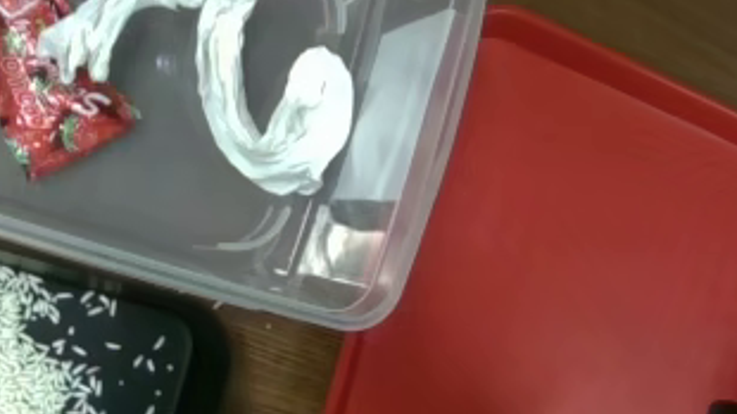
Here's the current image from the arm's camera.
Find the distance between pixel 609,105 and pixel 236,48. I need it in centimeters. around 21.9 cm
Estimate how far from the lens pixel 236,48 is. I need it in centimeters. around 33.7 cm
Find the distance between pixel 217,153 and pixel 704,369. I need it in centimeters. around 30.5 cm
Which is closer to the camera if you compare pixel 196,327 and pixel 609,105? pixel 196,327
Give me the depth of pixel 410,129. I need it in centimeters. around 29.7 cm
